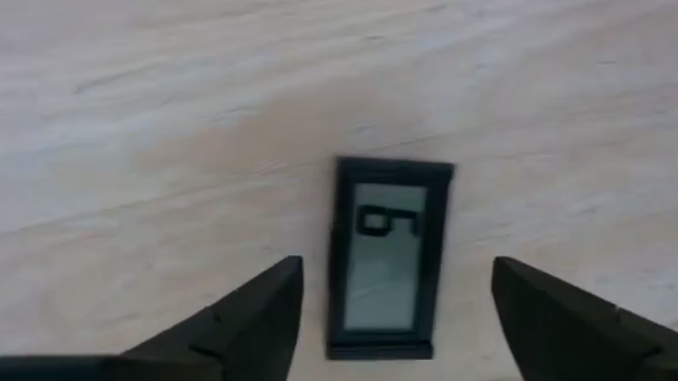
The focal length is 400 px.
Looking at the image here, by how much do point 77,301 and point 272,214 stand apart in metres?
0.06

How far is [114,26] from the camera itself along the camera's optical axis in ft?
0.36

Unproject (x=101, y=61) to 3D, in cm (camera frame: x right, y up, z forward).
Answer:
(-6.4, 3.5, 11.2)

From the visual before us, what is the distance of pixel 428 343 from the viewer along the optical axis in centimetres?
13.4

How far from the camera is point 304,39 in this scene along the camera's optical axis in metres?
0.12

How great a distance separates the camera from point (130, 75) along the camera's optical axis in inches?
4.45

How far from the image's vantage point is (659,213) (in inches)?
5.23

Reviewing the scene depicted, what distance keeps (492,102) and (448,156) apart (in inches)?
0.83

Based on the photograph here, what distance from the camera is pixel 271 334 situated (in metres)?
0.08

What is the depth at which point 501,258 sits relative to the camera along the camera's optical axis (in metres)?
0.10

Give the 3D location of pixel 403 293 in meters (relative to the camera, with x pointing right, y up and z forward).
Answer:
(0.021, -0.034, 0.130)

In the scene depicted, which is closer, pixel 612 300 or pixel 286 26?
pixel 286 26

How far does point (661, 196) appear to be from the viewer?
13.2 cm

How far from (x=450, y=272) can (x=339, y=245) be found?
0.124 ft

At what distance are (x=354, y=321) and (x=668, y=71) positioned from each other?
130 millimetres

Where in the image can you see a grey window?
(385, 258)
